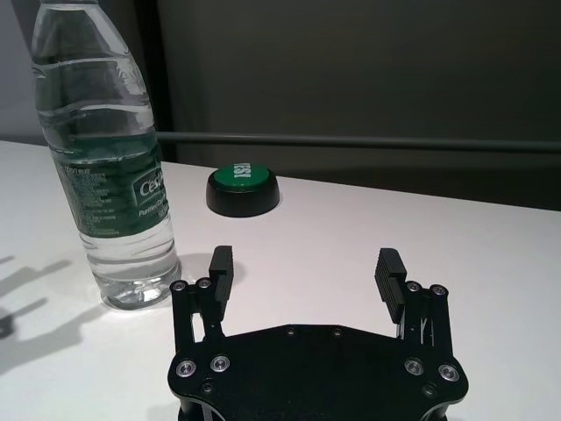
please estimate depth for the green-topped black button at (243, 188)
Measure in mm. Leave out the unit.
372
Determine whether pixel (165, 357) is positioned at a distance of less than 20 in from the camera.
Yes
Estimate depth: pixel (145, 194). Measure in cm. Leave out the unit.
22.6
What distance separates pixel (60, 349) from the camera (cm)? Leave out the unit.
23.3
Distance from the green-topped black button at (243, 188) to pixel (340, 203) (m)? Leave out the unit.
0.118
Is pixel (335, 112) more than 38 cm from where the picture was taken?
Yes
